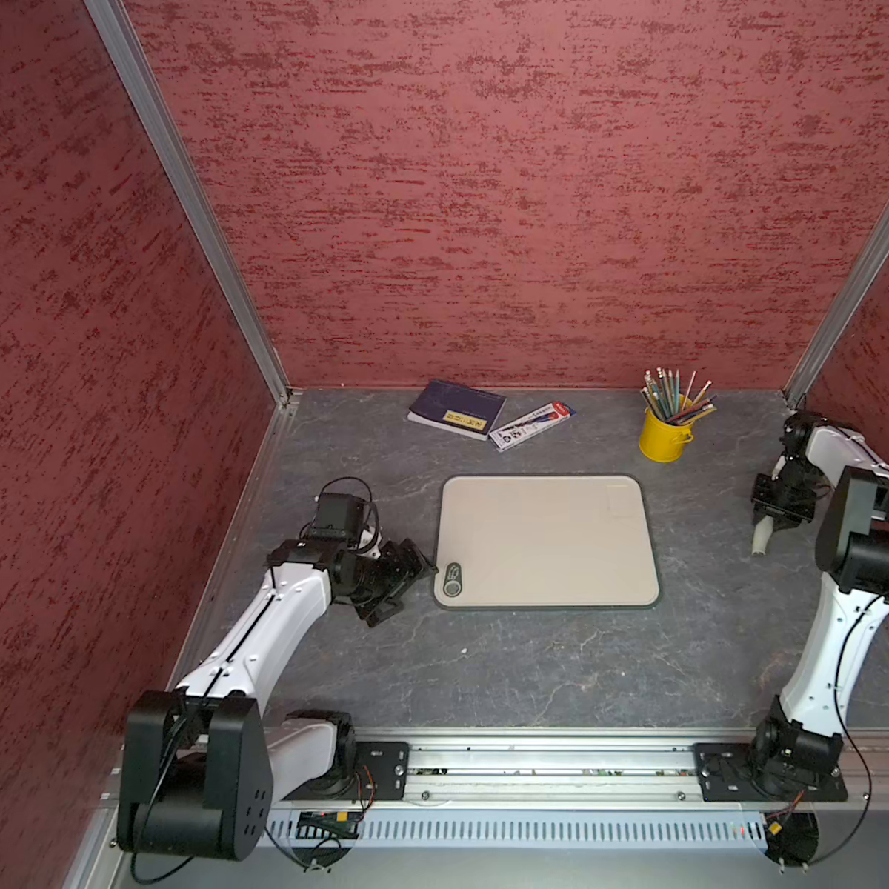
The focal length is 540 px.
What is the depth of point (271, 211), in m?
0.943
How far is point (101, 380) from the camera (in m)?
0.725
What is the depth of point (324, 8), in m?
0.716
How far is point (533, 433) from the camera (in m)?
1.150
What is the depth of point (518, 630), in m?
0.885
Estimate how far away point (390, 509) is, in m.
1.030
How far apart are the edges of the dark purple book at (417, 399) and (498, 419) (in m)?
0.189
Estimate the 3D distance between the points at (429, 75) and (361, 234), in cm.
29.4
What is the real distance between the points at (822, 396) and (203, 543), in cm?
128.6
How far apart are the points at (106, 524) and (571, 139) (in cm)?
88.0
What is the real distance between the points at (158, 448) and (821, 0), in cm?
114.9
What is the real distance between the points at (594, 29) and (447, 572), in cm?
84.8
